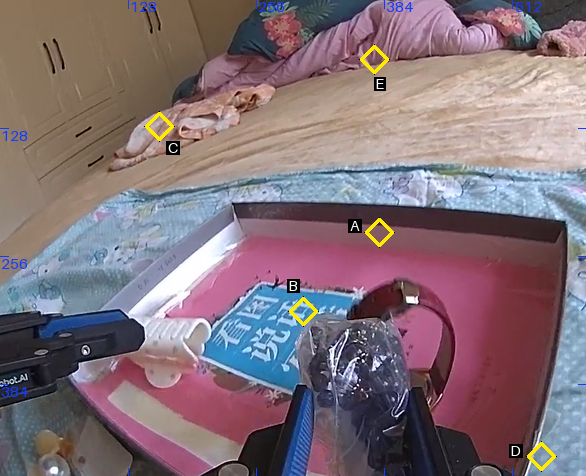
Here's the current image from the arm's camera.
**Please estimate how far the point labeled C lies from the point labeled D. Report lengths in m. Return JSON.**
{"result_m": 1.232}

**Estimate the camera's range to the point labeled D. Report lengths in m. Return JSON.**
{"result_m": 0.127}

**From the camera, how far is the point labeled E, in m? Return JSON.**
{"result_m": 1.355}

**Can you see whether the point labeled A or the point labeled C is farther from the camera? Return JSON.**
{"result": "point labeled C"}

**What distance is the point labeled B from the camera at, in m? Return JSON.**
{"result_m": 0.263}

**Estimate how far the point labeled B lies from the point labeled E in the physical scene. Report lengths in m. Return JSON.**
{"result_m": 1.337}

